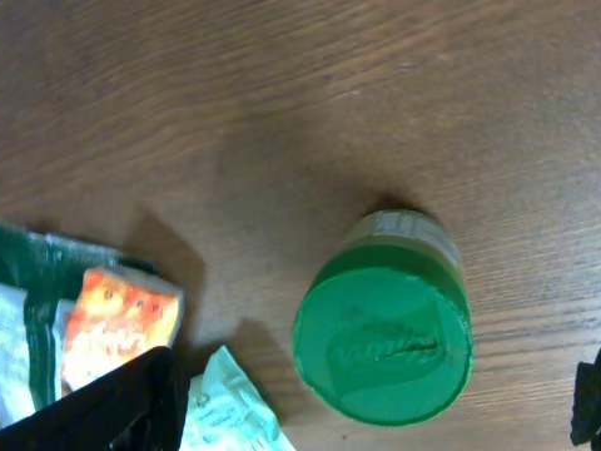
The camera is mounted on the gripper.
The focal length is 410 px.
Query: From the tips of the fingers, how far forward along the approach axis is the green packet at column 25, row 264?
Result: 0.155 meters
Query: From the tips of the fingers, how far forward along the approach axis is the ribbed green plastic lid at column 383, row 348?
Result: 0.039 meters
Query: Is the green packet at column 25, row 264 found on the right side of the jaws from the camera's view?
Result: No
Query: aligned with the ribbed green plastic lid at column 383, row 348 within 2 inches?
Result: Yes
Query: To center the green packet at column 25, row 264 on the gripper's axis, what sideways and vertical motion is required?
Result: 0.219 meters left, then 0.062 meters down
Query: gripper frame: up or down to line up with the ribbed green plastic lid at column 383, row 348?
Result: Down
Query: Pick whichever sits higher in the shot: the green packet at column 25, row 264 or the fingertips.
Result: The green packet at column 25, row 264
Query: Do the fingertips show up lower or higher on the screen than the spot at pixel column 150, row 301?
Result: Lower
